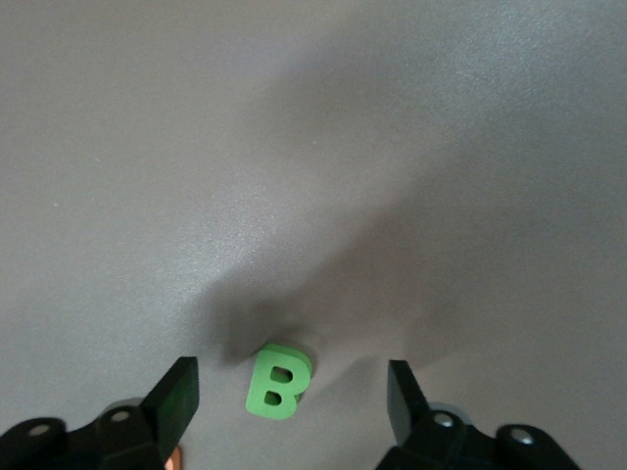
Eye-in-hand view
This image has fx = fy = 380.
Relative to the camera, is the point at (x=426, y=421) nearer than the point at (x=242, y=429)?
Answer: Yes.
The green letter at (x=278, y=381) — depth, in millimetres? No need to be exact. Just the number.
Answer: 166
How far back from the lens is the point at (x=399, y=216), in millimetres? No need to be exact. Just the number.
Answer: 160
how far apart the point at (x=426, y=421) and the green letter at (x=278, y=381)
Report lengths in millimetres. No need to be exact. Just the number.
Answer: 76
how far away is the point at (x=79, y=376) from the camera in this shot
Report lengths in millimetres. No need to be exact. Just the number.
Answer: 178
I want to know how far the point at (x=593, y=372) is from the camera. Report lengths in millimetres. No need to be exact. Just the number.
Answer: 165
